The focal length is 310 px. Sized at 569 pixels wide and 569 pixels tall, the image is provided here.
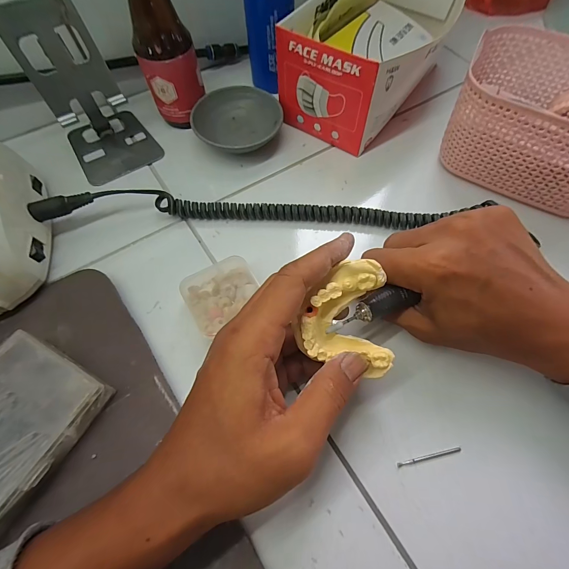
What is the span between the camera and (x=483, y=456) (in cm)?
20.3

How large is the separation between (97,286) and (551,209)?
0.40m

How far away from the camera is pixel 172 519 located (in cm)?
14.1

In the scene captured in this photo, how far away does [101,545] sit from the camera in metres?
0.14

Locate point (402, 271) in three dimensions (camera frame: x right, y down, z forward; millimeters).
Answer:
(76, -8, 198)

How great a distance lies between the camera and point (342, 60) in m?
0.27

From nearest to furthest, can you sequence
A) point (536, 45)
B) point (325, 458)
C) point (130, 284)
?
point (325, 458)
point (130, 284)
point (536, 45)

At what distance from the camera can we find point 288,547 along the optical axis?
0.18 m

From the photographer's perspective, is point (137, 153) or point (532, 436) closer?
point (532, 436)

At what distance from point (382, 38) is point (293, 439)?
40.5 centimetres

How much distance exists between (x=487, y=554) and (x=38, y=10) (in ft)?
1.61

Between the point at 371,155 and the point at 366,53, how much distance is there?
0.335 feet

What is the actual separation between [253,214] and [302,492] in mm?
220

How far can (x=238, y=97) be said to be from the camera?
0.34 meters

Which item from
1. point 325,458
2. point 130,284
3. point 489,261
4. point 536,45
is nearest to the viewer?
point 489,261

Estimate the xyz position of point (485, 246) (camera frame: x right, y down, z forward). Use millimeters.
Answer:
(121, -23, 185)

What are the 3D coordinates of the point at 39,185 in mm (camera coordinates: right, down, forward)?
(-217, -88, 292)

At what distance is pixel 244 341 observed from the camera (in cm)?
16.2

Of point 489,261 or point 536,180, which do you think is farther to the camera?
point 536,180

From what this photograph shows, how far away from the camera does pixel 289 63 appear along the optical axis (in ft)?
0.97

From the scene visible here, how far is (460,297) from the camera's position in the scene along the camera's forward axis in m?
0.18

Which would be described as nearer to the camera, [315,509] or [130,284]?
[315,509]

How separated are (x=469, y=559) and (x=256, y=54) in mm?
469
